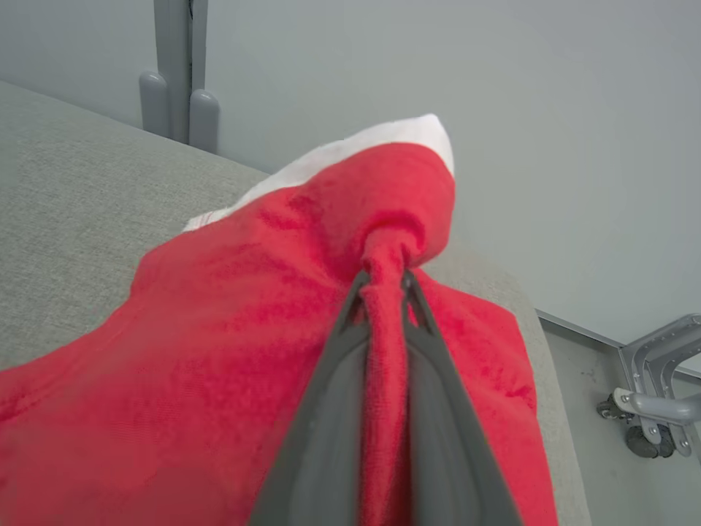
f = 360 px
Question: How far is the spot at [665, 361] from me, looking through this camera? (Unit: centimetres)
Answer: Around 67.1 cm.

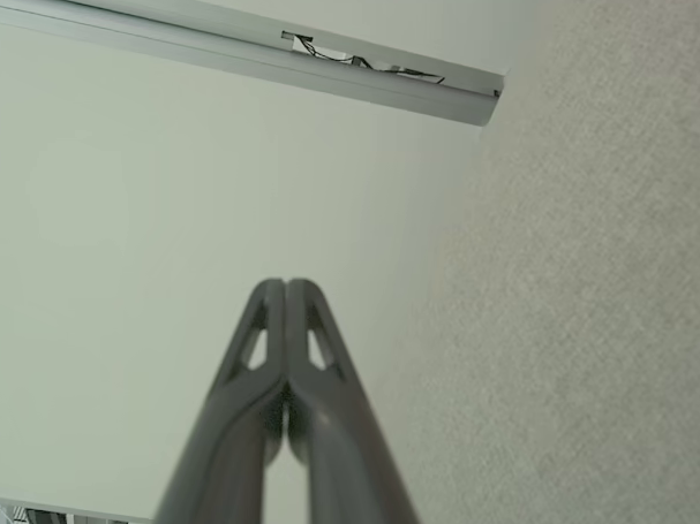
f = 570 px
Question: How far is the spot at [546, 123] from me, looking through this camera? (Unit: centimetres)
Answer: Around 30.9 cm.

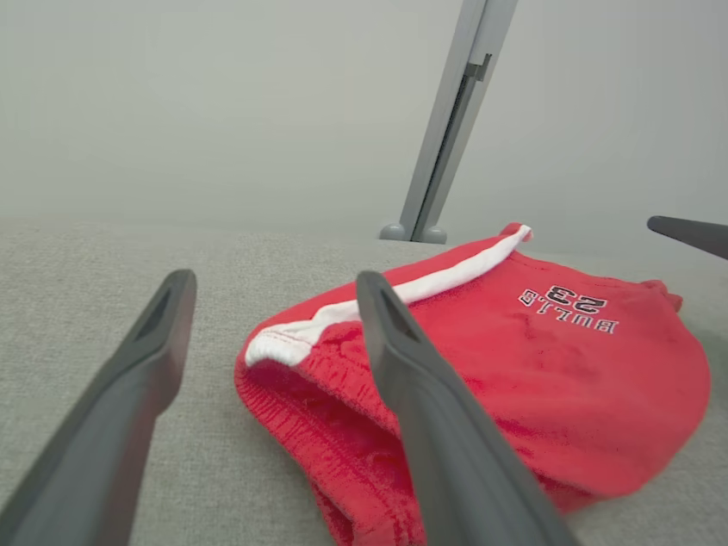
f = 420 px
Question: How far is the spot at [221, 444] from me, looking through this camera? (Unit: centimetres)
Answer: Around 18.3 cm.

